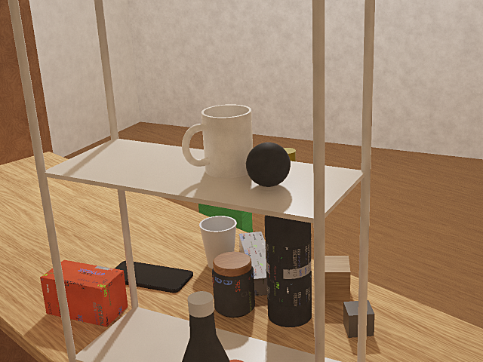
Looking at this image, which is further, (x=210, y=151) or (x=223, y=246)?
(x=223, y=246)

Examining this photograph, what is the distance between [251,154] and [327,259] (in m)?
0.440

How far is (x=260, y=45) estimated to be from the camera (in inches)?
183.28

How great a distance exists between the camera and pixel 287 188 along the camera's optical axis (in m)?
0.842

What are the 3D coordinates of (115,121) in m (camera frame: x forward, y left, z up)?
(1.062, 0.202, 0.096)

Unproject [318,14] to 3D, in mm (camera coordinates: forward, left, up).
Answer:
(663, -77, 166)

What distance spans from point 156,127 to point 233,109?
14.272 feet

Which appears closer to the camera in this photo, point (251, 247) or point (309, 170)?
point (309, 170)

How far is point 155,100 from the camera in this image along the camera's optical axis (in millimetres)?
5245

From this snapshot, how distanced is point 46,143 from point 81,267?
0.963 m

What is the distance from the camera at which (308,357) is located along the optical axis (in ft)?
3.379

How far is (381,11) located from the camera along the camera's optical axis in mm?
4187

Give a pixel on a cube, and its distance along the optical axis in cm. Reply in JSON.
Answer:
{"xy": [336, 279], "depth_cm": 116.6}

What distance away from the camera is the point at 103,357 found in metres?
1.052

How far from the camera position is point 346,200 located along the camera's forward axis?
370.3cm

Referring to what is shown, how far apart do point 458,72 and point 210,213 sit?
1.910 m

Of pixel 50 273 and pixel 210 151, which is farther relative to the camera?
pixel 50 273

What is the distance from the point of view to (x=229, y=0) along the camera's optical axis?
15.251 ft
